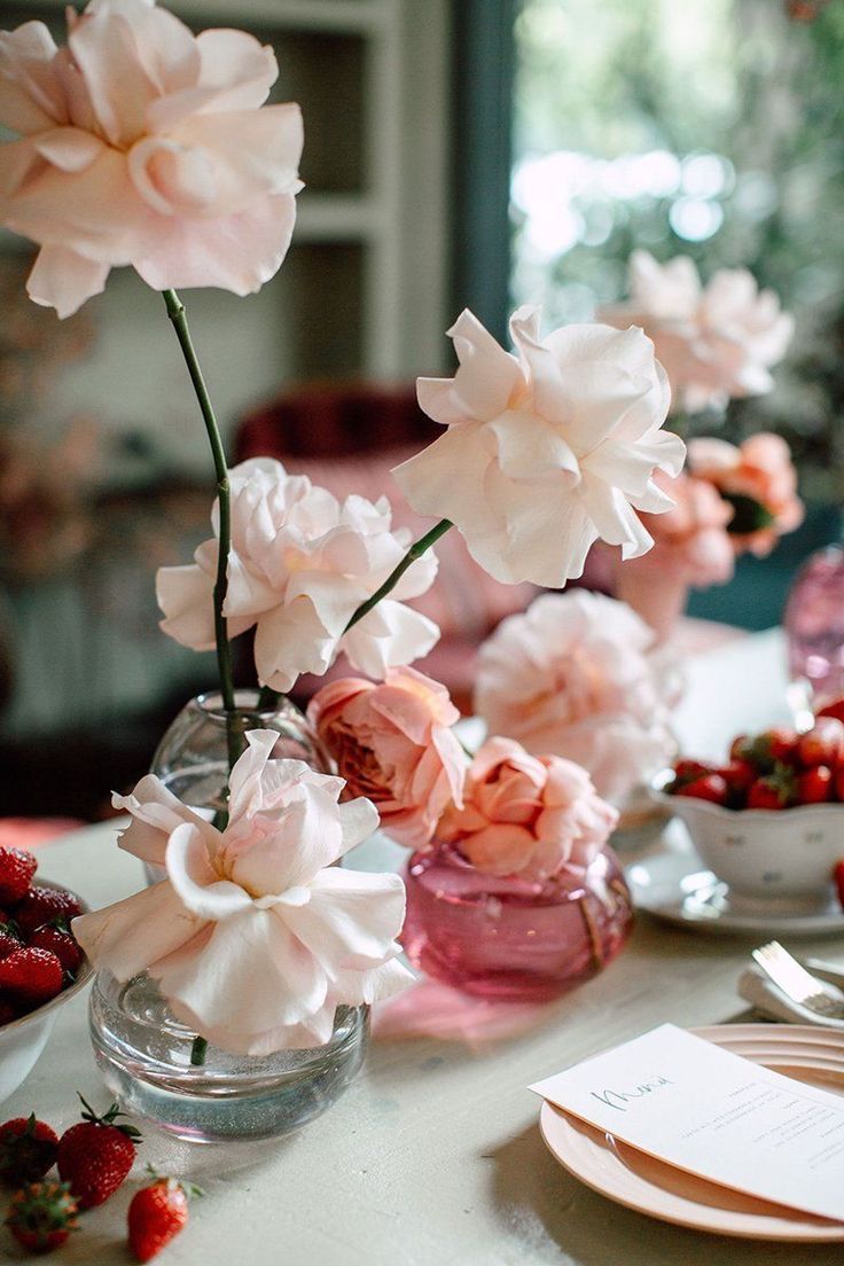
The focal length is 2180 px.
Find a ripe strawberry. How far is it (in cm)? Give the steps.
Location: (96, 1155)
Endpoints: (81, 1208), (111, 1104)
Size in the image = √((111 − 81)² + (1208 − 1104)²) = 108 px
True size ≈ 4.0 cm
Distance from the camera = focal length × true size ÷ size in the image = 2180 × 4.0 ÷ 108 = 80.7 cm
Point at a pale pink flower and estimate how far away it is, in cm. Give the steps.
Location: (254, 908)
Endpoints: (122, 848), (411, 976)
Size in the image = √((411 − 122)² + (976 − 848)²) = 316 px
True size ≈ 11.3 cm
Distance from the camera = focal length × true size ÷ size in the image = 2180 × 11.3 ÷ 316 = 78.0 cm
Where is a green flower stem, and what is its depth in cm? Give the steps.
Location: (224, 518)
Endpoints: (171, 290), (232, 765)
Size in the image = √((232 − 171)² + (765 − 290)²) = 479 px
True size ≈ 18.5 cm
Distance from the camera = focal length × true size ÷ size in the image = 2180 × 18.5 ÷ 479 = 84.2 cm
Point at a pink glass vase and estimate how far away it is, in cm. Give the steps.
Location: (513, 924)
Endpoints: (406, 922), (628, 929)
Size in the image = √((628 − 406)² + (929 − 922)²) = 222 px
True size ≈ 9.7 cm
Distance from the camera = focal length × true size ÷ size in the image = 2180 × 9.7 ÷ 222 = 95.3 cm
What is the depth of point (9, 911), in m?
0.866
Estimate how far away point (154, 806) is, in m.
0.797
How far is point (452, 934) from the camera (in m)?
0.949
